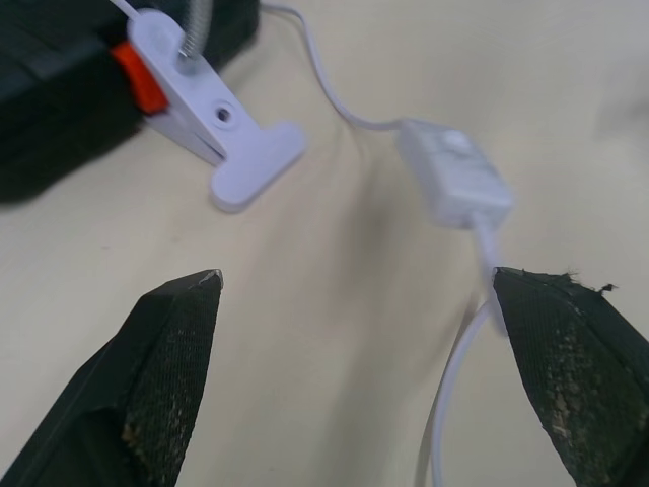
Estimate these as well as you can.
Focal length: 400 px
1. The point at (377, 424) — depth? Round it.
Roughly 19 cm.
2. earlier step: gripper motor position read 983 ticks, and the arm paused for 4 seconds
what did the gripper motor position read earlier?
983 ticks
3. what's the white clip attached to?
a dark case with an orange-red part
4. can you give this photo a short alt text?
a robot gripper's dark, worn fingers reach over a pale surface with a white clip and a corded white box.
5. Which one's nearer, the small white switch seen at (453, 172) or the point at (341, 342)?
Pretty sure it's the small white switch seen at (453, 172).
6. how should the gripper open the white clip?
squeeze its two handle ends together gently, then ease it off without yanking the cord.
